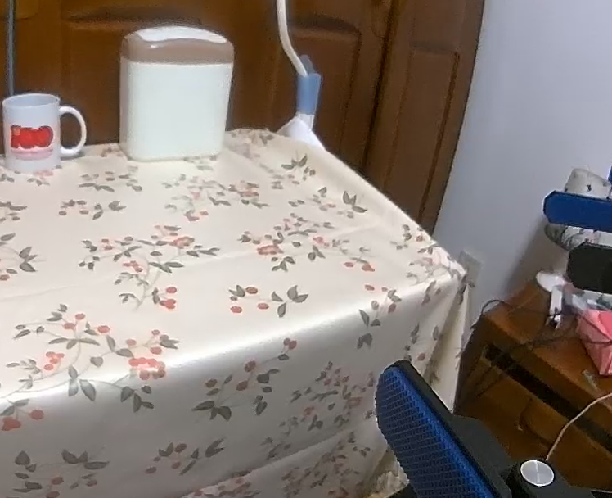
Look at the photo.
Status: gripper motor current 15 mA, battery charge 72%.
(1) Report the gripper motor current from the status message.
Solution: 15 mA
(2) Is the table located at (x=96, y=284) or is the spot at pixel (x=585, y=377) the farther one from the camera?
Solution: The spot at pixel (x=585, y=377)
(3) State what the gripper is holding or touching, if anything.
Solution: The gripper does not appear to be holding or touching anything.
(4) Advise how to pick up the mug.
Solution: Grip the handle and keep it upright.
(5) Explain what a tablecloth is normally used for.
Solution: It is used to cover and protect a table and to decorate it.
